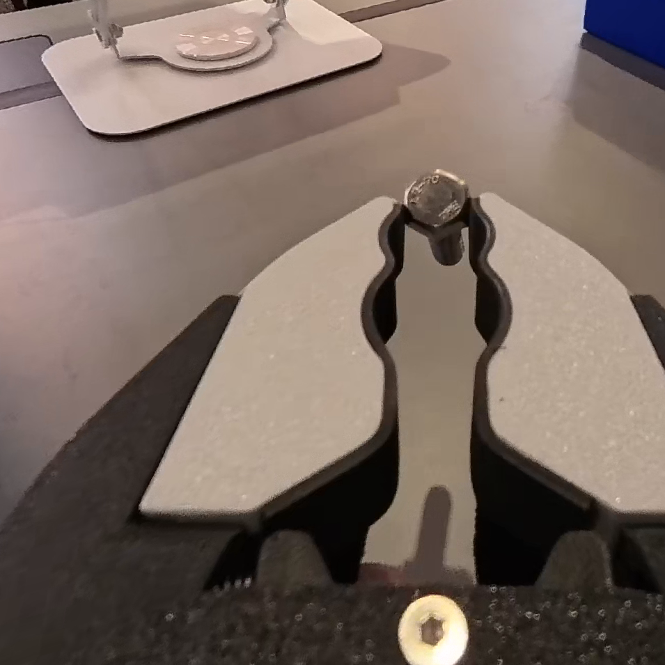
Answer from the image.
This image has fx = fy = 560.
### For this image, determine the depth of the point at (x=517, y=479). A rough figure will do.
0.07 m

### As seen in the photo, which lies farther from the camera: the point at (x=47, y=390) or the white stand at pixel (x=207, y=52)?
The white stand at pixel (x=207, y=52)

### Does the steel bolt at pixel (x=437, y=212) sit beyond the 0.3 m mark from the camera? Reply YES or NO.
NO

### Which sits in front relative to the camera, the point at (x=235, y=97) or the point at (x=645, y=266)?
The point at (x=645, y=266)

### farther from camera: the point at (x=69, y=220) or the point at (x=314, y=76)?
The point at (x=314, y=76)

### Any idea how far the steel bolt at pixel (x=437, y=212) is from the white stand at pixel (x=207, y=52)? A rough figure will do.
0.37 m

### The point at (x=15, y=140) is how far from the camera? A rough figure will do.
0.38 m

